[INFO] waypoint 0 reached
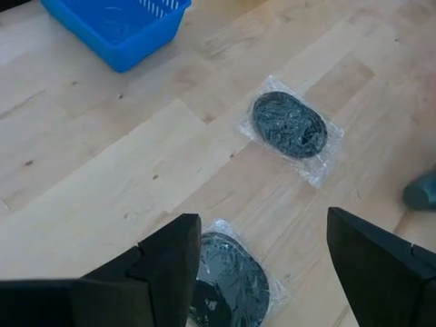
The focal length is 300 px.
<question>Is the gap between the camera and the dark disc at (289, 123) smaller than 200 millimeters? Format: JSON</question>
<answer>{"value": false}</answer>
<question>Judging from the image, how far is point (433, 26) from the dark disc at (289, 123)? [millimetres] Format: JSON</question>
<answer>{"value_mm": 366}</answer>
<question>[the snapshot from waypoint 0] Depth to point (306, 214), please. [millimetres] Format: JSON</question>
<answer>{"value_mm": 313}</answer>
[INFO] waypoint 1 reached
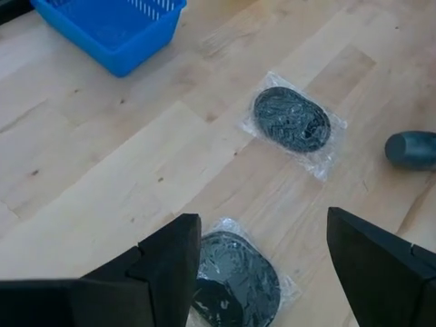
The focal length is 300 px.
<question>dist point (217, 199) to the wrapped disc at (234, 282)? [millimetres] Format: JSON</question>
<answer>{"value_mm": 81}</answer>
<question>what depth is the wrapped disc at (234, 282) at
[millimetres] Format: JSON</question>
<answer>{"value_mm": 266}</answer>
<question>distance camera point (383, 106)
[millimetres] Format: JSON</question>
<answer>{"value_mm": 378}</answer>
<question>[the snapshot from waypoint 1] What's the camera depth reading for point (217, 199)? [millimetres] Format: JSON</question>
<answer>{"value_mm": 302}</answer>
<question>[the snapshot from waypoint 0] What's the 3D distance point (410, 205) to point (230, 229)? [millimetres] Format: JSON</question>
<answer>{"value_mm": 217}</answer>
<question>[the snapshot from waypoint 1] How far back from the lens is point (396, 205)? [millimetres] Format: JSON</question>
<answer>{"value_mm": 324}</answer>
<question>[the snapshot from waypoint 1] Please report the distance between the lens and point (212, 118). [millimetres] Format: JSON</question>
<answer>{"value_mm": 339}</answer>
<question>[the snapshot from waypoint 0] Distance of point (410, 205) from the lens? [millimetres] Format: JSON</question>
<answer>{"value_mm": 330}</answer>
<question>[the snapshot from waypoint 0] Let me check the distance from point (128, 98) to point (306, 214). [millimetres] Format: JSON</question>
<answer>{"value_mm": 233}</answer>
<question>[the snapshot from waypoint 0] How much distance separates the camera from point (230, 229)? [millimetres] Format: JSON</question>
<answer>{"value_mm": 293}</answer>
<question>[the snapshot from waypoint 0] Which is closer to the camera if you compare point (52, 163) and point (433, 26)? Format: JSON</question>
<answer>{"value": "point (52, 163)"}</answer>
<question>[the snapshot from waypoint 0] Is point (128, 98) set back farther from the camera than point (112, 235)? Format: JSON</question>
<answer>{"value": true}</answer>
